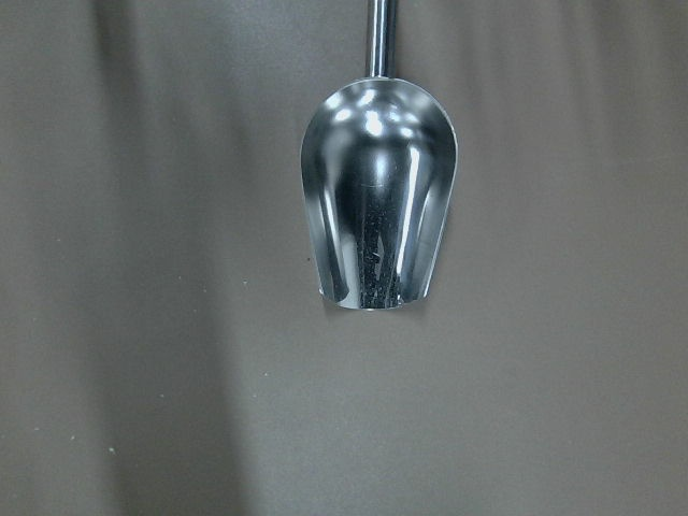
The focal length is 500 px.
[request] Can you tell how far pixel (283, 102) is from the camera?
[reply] about 33.8 cm
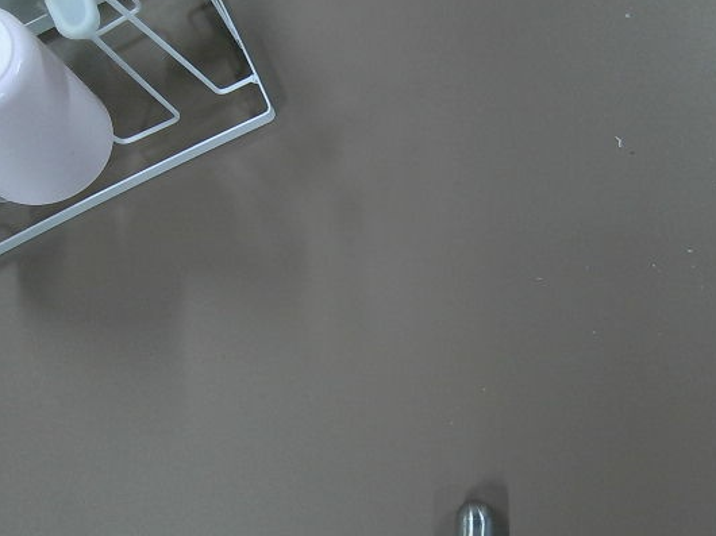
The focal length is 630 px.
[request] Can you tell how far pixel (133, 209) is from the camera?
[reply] about 43.1 cm
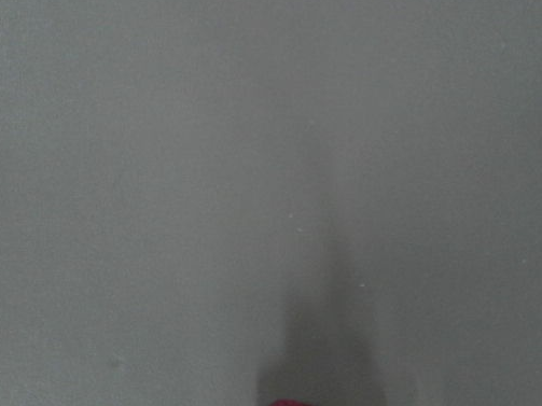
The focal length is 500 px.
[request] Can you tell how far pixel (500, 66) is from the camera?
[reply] about 17.0 cm
